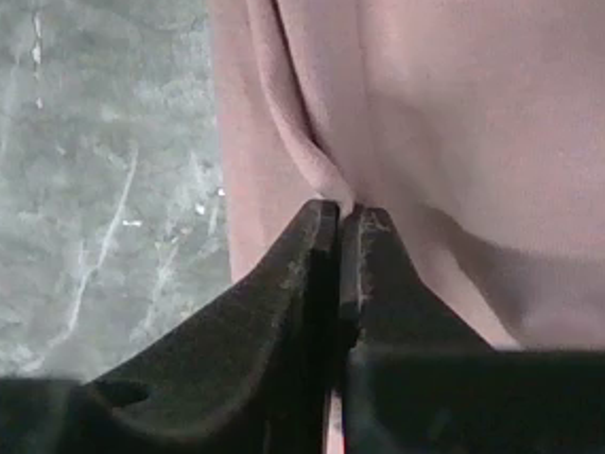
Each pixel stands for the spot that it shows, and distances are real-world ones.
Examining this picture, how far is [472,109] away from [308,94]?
0.029 metres

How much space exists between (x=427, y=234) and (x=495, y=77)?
3.4 centimetres

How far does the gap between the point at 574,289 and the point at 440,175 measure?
0.103 feet

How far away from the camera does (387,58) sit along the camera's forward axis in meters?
0.155

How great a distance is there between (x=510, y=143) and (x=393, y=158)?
2.2 centimetres

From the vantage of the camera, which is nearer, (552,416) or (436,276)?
(552,416)

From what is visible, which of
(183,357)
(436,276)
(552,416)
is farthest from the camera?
(436,276)

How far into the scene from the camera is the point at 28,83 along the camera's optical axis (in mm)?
191

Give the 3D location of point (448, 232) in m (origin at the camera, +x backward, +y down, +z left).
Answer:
(-0.167, 0.001, -0.027)

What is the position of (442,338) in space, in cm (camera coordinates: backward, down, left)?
(-9.0, 1.0, -1.4)

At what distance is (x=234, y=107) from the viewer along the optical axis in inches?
6.77

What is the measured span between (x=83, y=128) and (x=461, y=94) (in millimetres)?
82

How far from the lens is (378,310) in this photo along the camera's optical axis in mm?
99

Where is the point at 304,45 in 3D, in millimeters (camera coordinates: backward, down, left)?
(-156, -31, -1)

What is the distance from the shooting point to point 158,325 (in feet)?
0.700

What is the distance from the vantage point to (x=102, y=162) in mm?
195

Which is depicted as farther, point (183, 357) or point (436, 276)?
point (436, 276)

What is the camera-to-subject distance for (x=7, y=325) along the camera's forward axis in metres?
0.234

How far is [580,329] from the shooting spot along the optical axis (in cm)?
16.7

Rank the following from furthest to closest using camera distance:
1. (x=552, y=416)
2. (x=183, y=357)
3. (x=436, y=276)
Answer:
(x=436, y=276), (x=183, y=357), (x=552, y=416)

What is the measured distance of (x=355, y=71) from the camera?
15.9 centimetres

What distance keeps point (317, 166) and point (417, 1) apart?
35 mm
